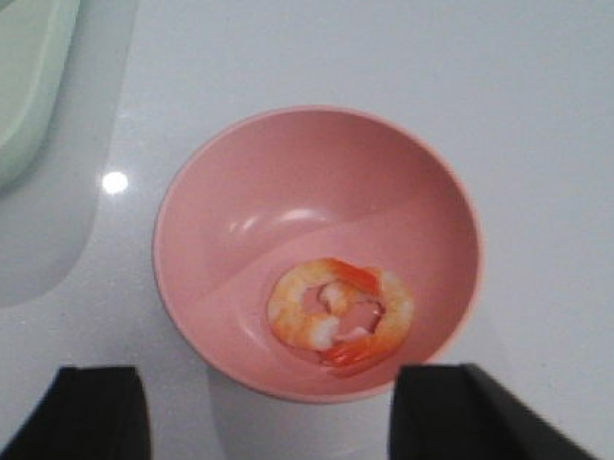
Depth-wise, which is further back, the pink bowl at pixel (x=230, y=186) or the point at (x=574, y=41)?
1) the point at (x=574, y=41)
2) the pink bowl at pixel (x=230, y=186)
1)
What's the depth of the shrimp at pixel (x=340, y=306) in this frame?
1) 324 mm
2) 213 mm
1)
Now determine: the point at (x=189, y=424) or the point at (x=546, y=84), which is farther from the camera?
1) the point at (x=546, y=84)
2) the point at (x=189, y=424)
1)
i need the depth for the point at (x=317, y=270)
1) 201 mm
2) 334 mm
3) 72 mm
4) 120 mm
2)
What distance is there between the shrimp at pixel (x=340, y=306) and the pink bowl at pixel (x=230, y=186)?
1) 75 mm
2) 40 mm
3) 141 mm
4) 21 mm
1)
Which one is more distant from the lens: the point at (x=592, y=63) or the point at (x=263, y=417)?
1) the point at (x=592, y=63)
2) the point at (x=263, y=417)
1)
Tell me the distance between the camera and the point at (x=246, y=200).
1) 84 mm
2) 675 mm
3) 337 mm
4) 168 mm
3)
